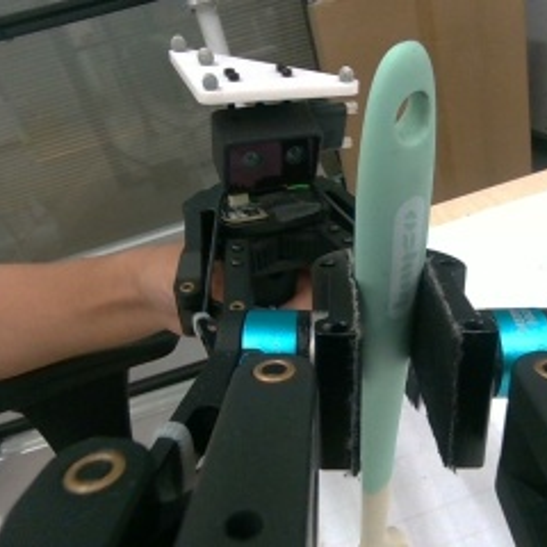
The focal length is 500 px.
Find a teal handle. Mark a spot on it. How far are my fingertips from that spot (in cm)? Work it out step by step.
Where the fingertips would meet: pixel (372, 301), depth ≈ 11.2 cm
Teal handle: pixel (397, 147), depth ≈ 8.1 cm
Forward = object depth - fingertip depth = 8.1 - 11.2 = -3.1 cm
Right of the fingertips ≈ 0.2 cm
Down from the fingertips ≈ -2.7 cm
Distance = √(forward² + right² + down²) = √((-3.1)² + 0.2² + (-2.7)²) = 4.1 cm
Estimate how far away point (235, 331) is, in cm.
8.5
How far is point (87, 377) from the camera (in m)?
0.409
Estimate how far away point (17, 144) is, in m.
2.224
